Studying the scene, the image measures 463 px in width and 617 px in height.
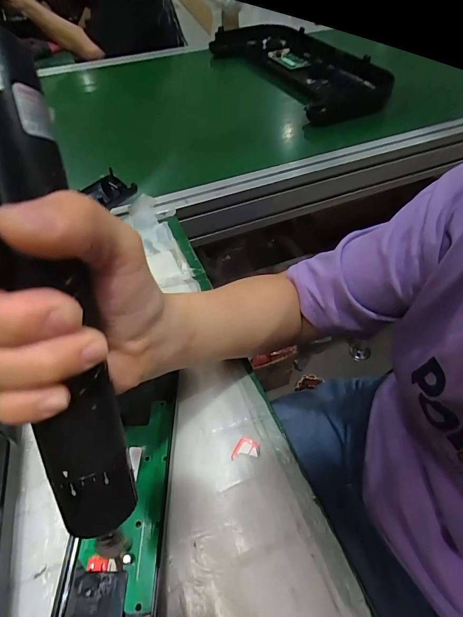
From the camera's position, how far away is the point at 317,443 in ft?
1.440

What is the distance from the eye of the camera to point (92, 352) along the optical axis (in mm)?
134

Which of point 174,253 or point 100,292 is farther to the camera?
point 174,253

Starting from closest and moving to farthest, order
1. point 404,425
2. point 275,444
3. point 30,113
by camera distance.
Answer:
1. point 30,113
2. point 275,444
3. point 404,425

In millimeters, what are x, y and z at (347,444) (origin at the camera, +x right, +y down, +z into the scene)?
(143, 168, 435)

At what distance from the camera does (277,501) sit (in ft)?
0.877

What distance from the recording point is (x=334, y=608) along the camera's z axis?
0.749 feet

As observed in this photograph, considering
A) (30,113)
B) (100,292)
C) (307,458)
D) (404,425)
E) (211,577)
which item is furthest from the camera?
(307,458)

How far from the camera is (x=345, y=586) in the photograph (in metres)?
0.237

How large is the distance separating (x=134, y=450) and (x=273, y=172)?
43.7 centimetres

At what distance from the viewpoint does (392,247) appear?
278mm

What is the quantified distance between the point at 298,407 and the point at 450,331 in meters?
0.269

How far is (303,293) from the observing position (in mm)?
338

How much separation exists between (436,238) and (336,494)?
303mm

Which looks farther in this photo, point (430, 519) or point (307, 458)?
point (307, 458)

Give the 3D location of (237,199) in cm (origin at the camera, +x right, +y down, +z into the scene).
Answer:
(0.8, -16.4, 53.2)

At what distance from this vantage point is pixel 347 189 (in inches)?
23.57

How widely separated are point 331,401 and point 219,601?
0.301 m

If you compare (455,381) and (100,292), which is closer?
(100,292)

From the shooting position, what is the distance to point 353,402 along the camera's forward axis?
18.52 inches

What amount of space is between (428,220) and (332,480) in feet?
1.001

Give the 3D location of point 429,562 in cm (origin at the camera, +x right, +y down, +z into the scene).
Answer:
(18.5, 23.8, 33.0)

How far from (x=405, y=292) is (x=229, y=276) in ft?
2.672
